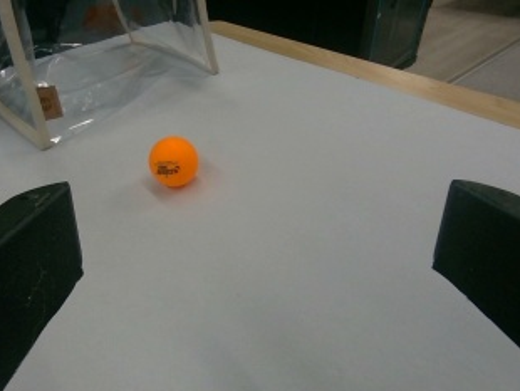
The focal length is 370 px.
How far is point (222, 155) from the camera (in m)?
0.33
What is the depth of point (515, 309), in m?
0.07
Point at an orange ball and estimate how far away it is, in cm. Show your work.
Location: (173, 160)
Endpoints: (173, 136), (173, 187)
Apparent size = 187 - 136 = 51 px
True size: about 4.0 cm
Distance from the camera = focal length * true size / apparent size = 370 * 4.0 / 51 = 29.0 cm
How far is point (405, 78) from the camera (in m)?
0.47
